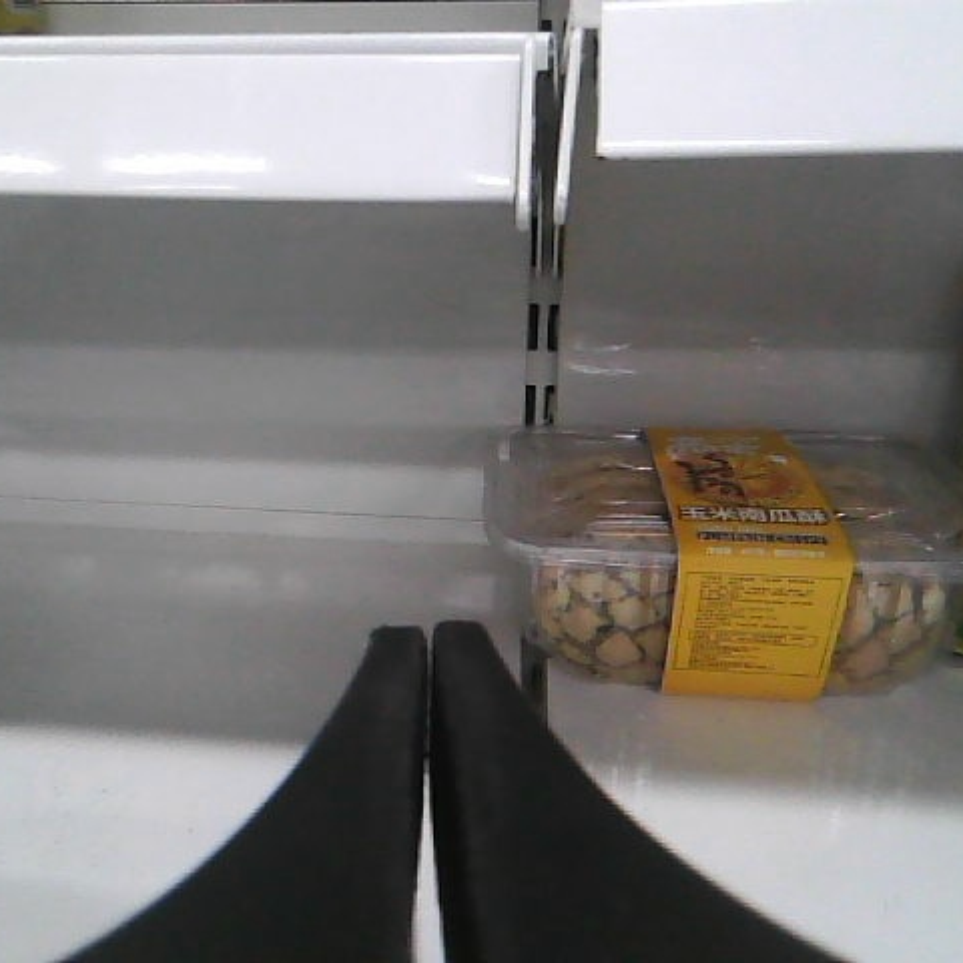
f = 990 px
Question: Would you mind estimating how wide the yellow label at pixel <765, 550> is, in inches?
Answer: 2.8 in

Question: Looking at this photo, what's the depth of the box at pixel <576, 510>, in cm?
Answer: Somewhere near 47.4 cm.

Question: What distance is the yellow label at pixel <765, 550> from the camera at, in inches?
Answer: 16.7 in, roughly.

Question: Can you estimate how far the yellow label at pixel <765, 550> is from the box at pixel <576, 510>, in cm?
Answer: Best guess: 8.9 cm.

